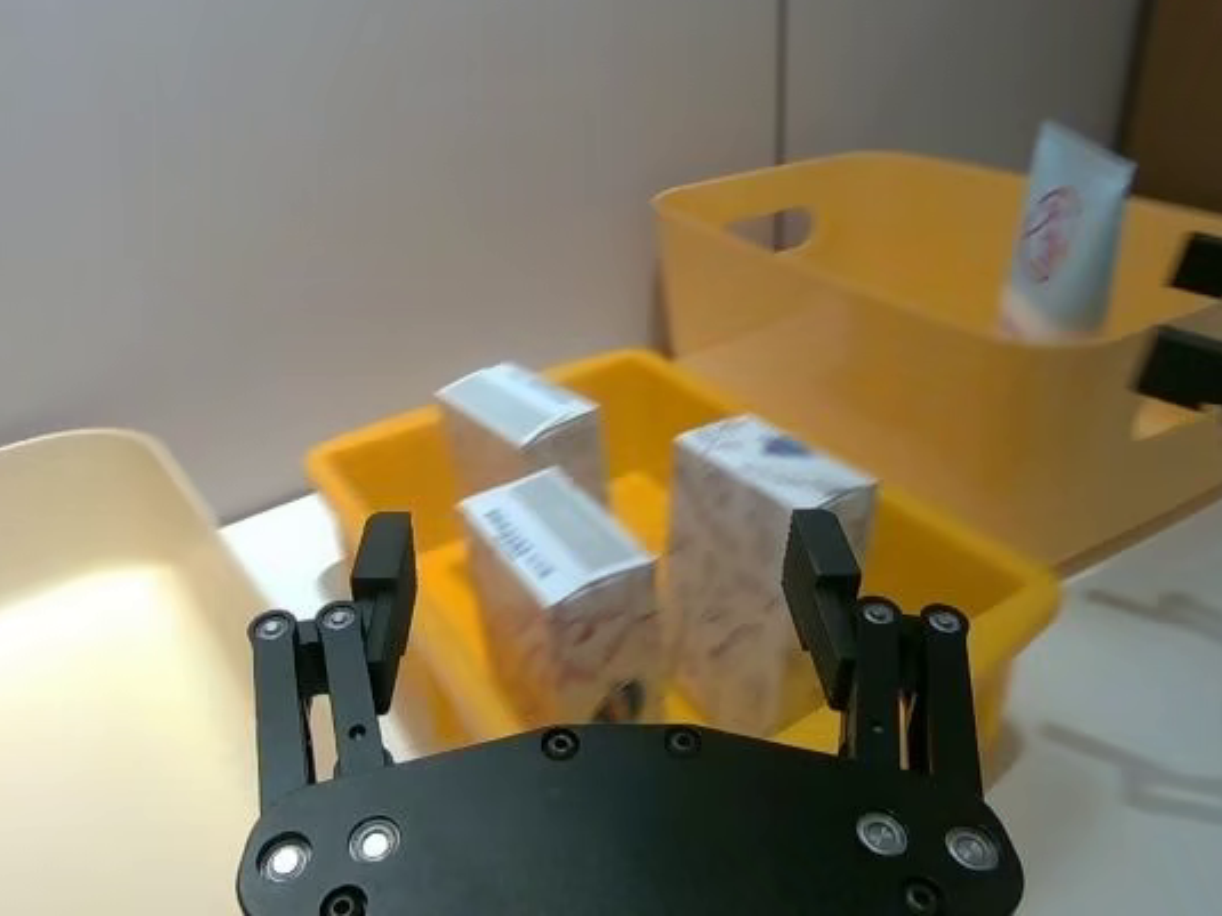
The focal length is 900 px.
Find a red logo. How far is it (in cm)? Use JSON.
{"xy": [1054, 218], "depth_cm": 36.3}
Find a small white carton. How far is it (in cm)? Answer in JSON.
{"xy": [560, 574], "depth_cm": 25.1}
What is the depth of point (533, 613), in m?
0.25
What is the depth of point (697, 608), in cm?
32.0
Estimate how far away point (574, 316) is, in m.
0.56
